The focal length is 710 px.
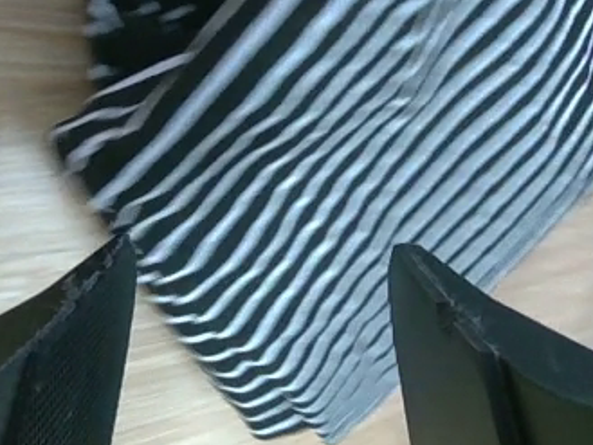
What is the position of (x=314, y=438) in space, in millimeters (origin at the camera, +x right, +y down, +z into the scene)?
(8, 93, 313)

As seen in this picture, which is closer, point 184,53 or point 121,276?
point 121,276

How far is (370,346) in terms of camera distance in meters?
0.257

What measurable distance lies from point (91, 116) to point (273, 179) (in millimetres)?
50

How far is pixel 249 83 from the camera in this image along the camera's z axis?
16.3 centimetres

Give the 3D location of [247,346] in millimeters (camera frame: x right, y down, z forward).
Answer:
(-15, 37, 216)

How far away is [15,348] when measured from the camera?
0.087 m

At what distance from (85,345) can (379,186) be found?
0.420 feet

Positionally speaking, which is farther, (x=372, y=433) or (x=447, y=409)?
(x=372, y=433)

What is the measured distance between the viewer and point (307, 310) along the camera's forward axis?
224 mm

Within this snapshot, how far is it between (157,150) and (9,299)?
0.196ft

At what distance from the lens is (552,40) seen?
0.232 meters

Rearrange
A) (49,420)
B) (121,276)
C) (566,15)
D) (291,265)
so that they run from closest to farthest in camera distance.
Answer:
1. (49,420)
2. (121,276)
3. (291,265)
4. (566,15)

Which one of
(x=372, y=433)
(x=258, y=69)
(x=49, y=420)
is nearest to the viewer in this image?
(x=49, y=420)

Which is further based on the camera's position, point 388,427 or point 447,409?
point 388,427

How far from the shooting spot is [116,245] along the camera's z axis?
0.453ft

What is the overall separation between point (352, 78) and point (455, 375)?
0.327 ft

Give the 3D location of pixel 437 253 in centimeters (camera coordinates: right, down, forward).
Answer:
(4.9, 1.0, 25.2)

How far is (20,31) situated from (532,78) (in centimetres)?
16.2

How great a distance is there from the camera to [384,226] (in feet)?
0.748

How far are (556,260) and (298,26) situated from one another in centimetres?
28.3

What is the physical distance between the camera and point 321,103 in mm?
180

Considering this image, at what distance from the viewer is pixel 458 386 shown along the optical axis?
0.100 m
